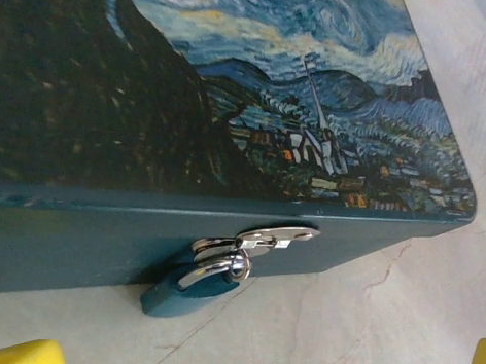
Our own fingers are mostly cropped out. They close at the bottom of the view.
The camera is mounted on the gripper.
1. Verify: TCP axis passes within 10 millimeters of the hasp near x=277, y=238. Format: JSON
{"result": false}
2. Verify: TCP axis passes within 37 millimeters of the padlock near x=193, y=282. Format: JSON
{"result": true}
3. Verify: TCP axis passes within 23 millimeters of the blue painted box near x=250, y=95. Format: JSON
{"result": false}
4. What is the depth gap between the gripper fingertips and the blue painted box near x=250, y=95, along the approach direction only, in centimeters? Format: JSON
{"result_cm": 2.6}
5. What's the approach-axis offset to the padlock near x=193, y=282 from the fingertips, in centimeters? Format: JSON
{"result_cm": 2.6}
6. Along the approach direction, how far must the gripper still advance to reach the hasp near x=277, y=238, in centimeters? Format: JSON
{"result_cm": 1.8}
